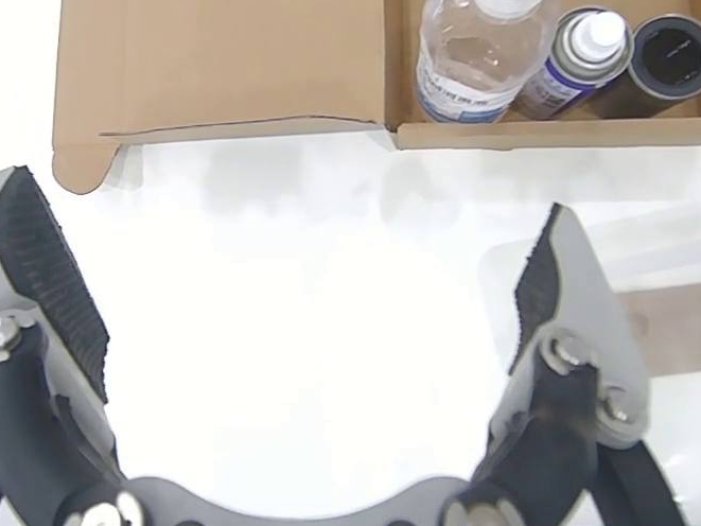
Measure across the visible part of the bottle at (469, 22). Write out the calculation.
True size ≈ 6.1 cm
Edges: (421, 18), (554, 30)
Apparent size = sqrt((554 - 421)^2 + (30 - 18)^2) = 134 px
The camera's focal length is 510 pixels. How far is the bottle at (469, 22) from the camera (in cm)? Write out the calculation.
Distance = focal length * true size / apparent size = 510 * 6.1 / 134 = 23.2 cm
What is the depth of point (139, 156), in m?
0.417
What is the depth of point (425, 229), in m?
0.370
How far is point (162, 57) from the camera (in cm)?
38.1
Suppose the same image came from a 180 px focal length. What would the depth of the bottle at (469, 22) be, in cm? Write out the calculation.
Distance = focal length * true size / apparent size = 180 * 6.1 / 134 = 8.2 cm
